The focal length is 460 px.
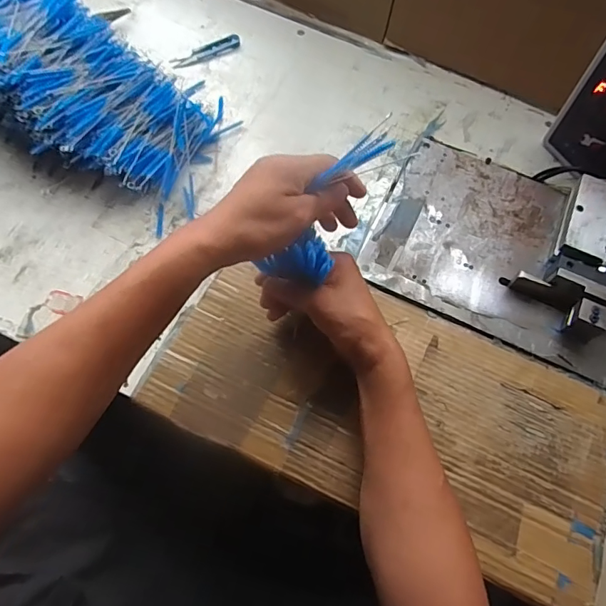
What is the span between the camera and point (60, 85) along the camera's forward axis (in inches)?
20.94

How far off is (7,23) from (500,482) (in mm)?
733

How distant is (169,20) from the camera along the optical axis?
699 millimetres

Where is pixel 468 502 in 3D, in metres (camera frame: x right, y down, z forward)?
(0.156, 0.186, 0.431)

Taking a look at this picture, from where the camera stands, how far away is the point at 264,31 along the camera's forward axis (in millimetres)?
693

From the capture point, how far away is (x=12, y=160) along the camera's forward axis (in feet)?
1.942

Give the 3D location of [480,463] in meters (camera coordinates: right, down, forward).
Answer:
(0.173, 0.154, 0.441)

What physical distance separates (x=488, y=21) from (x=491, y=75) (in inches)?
2.89

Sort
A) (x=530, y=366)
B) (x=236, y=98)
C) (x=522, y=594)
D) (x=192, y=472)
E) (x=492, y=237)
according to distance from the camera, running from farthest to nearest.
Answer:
(x=236, y=98), (x=192, y=472), (x=492, y=237), (x=530, y=366), (x=522, y=594)

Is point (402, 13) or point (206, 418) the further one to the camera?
point (402, 13)

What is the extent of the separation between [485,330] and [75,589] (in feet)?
1.591

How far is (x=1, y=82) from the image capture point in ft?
1.724

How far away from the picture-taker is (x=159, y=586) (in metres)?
0.517

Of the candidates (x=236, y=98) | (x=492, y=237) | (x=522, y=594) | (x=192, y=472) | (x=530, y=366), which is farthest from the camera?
(x=236, y=98)

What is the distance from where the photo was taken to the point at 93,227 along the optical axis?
1.814 feet

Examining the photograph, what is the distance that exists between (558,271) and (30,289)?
0.569 metres

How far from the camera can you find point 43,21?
545 mm

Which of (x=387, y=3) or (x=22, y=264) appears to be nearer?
(x=22, y=264)

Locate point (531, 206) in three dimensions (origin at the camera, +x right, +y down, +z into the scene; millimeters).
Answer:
(288, -122, 546)

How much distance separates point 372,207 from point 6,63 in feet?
1.440

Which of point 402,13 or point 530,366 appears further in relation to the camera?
point 402,13

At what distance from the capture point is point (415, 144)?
0.591 metres

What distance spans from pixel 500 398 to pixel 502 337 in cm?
6.5
